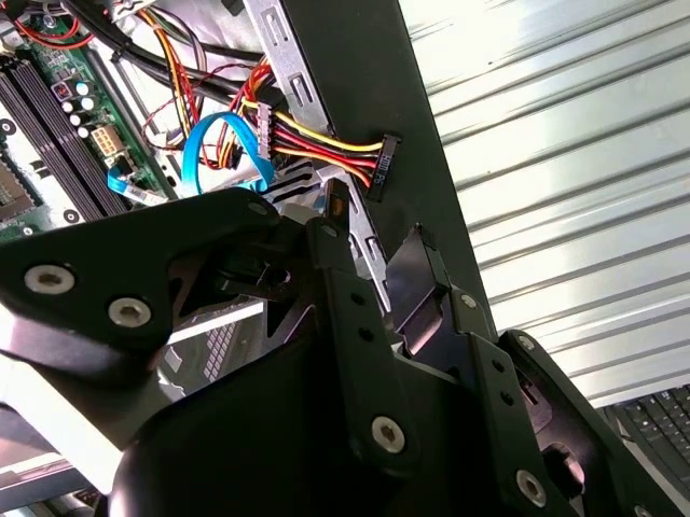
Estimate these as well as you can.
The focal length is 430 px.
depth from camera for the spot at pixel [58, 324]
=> It's roughly 2.4 in from the lens.
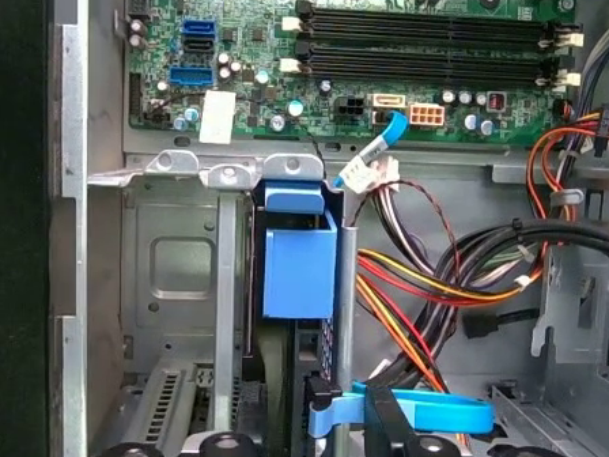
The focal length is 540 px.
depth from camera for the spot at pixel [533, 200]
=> It's roughly 12.0 in from the lens.
